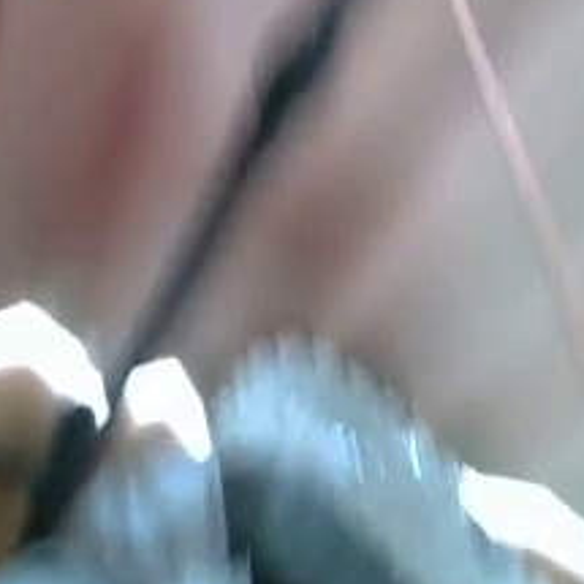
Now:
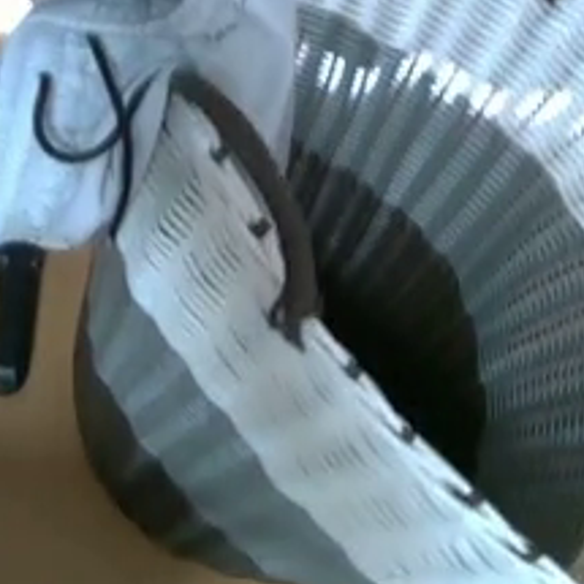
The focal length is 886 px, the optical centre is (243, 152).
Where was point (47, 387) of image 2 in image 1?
out of view
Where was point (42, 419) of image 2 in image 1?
out of view
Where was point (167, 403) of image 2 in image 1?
out of view
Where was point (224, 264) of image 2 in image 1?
out of view
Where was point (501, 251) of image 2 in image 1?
out of view
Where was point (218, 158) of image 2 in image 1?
out of view
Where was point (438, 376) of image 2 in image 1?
out of view
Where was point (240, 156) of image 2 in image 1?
out of view
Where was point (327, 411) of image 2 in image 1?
out of view
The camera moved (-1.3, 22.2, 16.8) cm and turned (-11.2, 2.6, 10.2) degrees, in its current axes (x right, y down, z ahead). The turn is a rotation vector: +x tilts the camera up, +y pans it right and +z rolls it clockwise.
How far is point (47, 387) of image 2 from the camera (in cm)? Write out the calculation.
In image 1: out of view, so can't triangulate
Depth ≈ 73.9 cm
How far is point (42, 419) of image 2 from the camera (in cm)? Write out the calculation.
In image 1: out of view, so can't triangulate
Depth ≈ 72.5 cm
